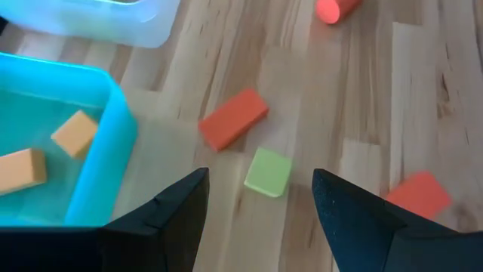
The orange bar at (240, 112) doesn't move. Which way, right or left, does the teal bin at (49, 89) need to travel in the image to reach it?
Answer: right
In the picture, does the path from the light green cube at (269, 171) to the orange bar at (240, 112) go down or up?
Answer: up
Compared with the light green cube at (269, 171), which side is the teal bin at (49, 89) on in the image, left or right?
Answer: left
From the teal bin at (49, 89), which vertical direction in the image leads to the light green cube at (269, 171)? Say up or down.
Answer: down
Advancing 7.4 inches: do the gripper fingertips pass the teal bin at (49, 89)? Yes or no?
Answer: yes
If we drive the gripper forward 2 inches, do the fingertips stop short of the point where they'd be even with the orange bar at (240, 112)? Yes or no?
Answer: yes
